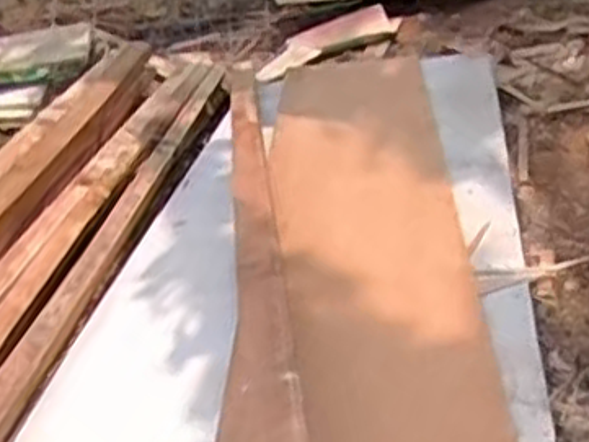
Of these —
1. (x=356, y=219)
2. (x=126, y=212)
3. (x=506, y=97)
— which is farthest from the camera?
(x=506, y=97)

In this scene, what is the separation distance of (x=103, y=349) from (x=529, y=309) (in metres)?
0.604

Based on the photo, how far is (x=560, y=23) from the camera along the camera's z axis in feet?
8.937

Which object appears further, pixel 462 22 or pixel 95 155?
pixel 462 22

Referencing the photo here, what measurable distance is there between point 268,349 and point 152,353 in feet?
1.196

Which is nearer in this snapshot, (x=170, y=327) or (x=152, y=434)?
(x=152, y=434)

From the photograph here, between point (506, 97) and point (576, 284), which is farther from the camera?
point (506, 97)

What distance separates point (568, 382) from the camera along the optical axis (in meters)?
1.352

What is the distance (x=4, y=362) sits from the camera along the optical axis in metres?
1.403

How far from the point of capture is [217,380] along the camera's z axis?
1336 mm

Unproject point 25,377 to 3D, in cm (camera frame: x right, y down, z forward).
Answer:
(-34.4, 19.9, 139.7)

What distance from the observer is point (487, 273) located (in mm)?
1558

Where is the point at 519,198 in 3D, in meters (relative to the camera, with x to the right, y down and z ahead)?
(0.411, -0.041, 1.866)

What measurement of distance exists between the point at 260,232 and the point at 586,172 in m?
0.800

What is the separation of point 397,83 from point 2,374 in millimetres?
1179

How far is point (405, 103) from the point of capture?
2.190 meters

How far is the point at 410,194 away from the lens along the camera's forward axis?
178.2 cm

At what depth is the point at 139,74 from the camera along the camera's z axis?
8.530ft

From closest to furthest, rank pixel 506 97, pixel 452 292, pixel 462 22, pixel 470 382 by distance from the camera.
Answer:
1. pixel 470 382
2. pixel 452 292
3. pixel 506 97
4. pixel 462 22

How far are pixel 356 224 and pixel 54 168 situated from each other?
22.11 inches

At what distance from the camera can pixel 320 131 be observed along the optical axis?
2.162 metres

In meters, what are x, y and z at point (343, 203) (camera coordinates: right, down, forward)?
(0.082, -0.030, 1.719)

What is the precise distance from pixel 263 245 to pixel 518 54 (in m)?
1.486
